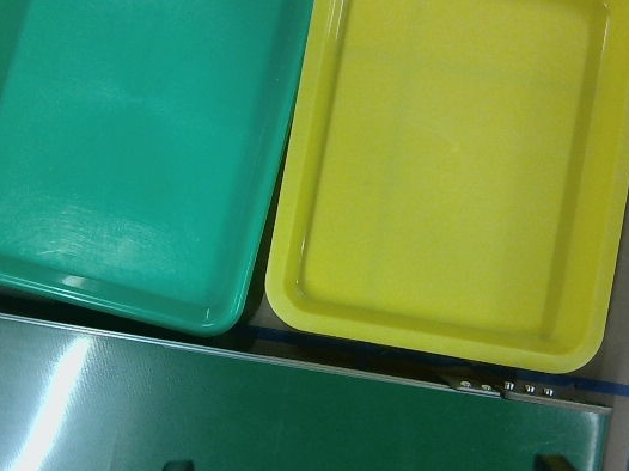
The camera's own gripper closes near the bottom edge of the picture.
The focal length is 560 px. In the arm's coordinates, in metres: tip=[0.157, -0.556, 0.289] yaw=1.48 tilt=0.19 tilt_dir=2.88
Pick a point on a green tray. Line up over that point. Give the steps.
Green tray: pixel (91, 212)
Going straight down, the gripper lands at: (328, 379)
Error right in the image ≈ -0.185 m
Error up in the image ≈ 0.131 m
Image right, in the arm's axes = (cos(yaw), sin(yaw)) = (cos(1.48), sin(1.48)) = (0.091, 0.996)
Image up, in the arm's axes = (-sin(yaw), cos(yaw)) = (-0.996, 0.091)
Move = error right * image right + error up * image up = -0.185 * (0.091, 0.996) + 0.131 * (-0.996, 0.091) = (-0.147, -0.172) m
Target = tip + move = (0.157, -0.556) + (-0.147, -0.172) = (0.010, -0.728) m
Distance to move = sqrt((-0.147)^2 + (-0.172)^2) = 0.226 m
Lined up to begin with (within 0.02 m)? 0.226 >= 0.02, so no
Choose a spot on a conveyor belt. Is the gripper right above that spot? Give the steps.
Conveyor belt: pixel (36, 402)
Going straight down, the gripper lands at: (328, 379)
Error right in the image ≈ -0.199 m
Error up in the image ≈ -0.010 m
Image right, in the arm's axes = (cos(yaw), sin(yaw)) = (cos(1.48), sin(1.48)) = (0.091, 0.996)
Image up, in the arm's axes = (-sin(yaw), cos(yaw)) = (-0.996, 0.091)
Move = error right * image right + error up * image up = -0.199 * (0.091, 0.996) + (-0.010) * (-0.996, 0.091) = (-0.008, -0.199) m
Target = tip + move = (0.157, -0.556) + (-0.008, -0.199) = (0.149, -0.755) m
Distance to move = sqrt((-0.008)^2 + (-0.199)^2) = 0.199 m
Lined up (within 0.02 m)? 0.199 >= 0.02, so no
